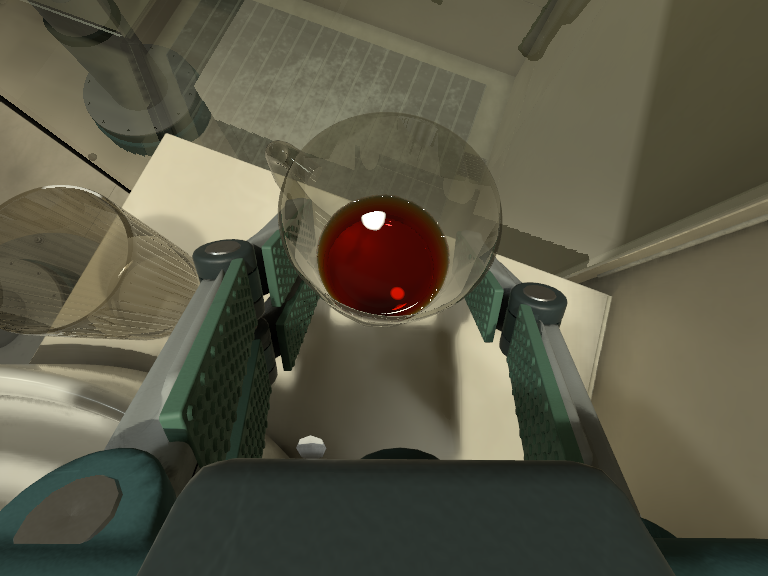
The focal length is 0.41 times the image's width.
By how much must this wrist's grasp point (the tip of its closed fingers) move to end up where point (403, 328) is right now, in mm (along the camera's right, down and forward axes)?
(15, 44, 99)

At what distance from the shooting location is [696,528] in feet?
0.55

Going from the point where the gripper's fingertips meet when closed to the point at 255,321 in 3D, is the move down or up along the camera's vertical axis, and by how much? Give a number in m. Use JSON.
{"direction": "down", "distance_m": 0.023}

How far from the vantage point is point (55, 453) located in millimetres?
255

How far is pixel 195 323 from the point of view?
7.9cm

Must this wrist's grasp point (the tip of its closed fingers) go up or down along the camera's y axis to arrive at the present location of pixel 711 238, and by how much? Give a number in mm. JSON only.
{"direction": "up", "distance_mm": 21}

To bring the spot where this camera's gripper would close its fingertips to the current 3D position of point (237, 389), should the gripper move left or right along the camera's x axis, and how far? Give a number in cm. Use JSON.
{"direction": "left", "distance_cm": 4.1}

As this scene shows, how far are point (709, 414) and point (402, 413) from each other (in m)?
0.18

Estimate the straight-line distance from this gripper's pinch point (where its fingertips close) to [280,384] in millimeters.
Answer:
144

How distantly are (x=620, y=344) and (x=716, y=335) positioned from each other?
7.2 cm

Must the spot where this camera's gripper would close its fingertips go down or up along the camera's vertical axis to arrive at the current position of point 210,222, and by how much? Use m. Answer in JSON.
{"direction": "up", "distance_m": 0.045}

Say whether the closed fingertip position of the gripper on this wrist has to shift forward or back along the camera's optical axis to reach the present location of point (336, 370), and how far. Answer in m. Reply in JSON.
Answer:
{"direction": "forward", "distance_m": 0.088}

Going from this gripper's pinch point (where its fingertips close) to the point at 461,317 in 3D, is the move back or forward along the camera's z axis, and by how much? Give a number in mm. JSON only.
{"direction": "forward", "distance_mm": 104}

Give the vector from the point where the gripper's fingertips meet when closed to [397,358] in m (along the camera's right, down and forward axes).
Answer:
(0.010, 0.067, 0.094)

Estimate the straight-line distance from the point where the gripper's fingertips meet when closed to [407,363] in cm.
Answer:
11.9

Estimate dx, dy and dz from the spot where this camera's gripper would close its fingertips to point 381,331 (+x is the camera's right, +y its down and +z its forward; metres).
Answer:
(-0.003, 0.046, 0.097)

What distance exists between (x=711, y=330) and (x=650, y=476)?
0.307ft

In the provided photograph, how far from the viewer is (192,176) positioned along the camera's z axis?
290 millimetres

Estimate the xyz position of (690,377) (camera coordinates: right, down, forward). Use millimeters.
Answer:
(181, 53, 197)

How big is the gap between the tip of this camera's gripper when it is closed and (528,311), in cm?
7.9
